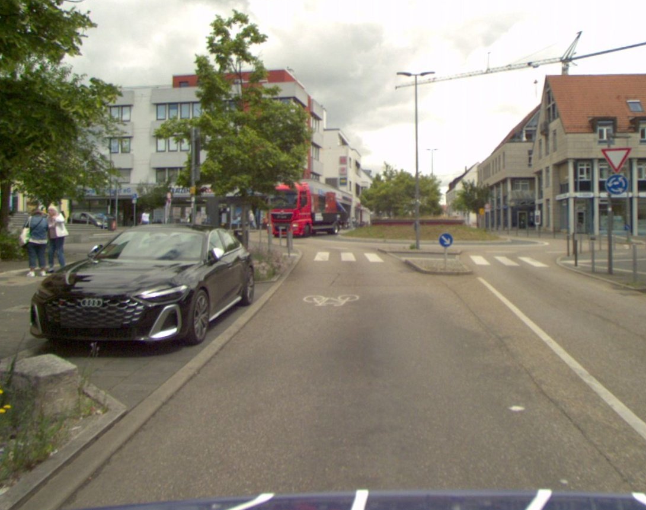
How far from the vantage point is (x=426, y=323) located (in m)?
8.36

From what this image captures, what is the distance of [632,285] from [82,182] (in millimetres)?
15565

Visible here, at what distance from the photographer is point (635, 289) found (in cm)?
1191

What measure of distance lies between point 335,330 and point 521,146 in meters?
63.3

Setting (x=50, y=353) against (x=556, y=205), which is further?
(x=556, y=205)

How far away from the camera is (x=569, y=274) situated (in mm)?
16102

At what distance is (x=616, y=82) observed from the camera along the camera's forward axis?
170 feet

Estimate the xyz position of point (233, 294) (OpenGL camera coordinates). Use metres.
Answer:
(-1.35, -0.60, -8.68)

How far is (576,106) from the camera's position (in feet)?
163

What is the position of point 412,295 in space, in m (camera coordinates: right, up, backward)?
(1.96, -0.83, -11.30)

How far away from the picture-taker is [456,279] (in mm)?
14581

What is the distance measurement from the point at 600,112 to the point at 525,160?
1574 centimetres

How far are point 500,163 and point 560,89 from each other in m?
18.8

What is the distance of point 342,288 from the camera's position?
12.6 meters

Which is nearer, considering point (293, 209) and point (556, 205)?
point (293, 209)

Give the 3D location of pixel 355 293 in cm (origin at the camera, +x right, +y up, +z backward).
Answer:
(77, -81, -1172)

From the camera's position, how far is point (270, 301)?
10.9 meters

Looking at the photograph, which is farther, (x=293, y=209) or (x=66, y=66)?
(x=293, y=209)

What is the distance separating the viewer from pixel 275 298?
37.8 ft

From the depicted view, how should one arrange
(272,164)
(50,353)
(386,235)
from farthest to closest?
(386,235), (272,164), (50,353)

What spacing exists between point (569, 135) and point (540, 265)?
33592mm

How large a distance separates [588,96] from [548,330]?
51.9m

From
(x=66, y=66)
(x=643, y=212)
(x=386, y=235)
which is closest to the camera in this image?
(x=66, y=66)
